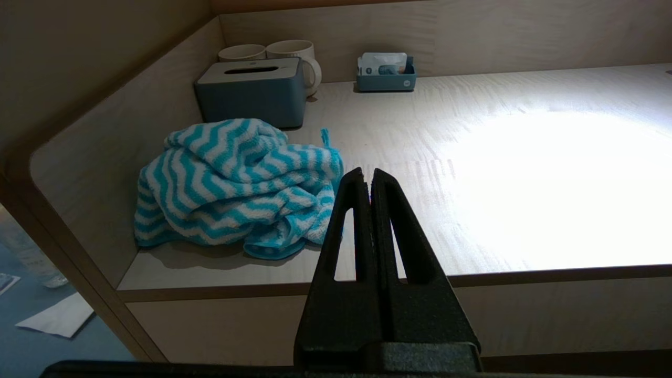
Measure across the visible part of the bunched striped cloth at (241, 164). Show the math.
Real span ~ 12.5 cm
Endpoints: (234, 242), (246, 119)
Span in pixels = sqrt((246 - 234)**2 + (242 - 119)**2) = 124 px
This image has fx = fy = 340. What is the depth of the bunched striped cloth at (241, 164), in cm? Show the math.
Depth = focal length * real span / span in pixels = 340 * 12.5 / 124 = 34.3 cm
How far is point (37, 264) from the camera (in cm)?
58.7
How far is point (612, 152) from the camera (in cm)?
47.2
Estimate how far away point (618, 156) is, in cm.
46.3
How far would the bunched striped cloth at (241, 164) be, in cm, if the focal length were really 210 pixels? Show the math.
Depth = focal length * real span / span in pixels = 210 * 12.5 / 124 = 21.2 cm
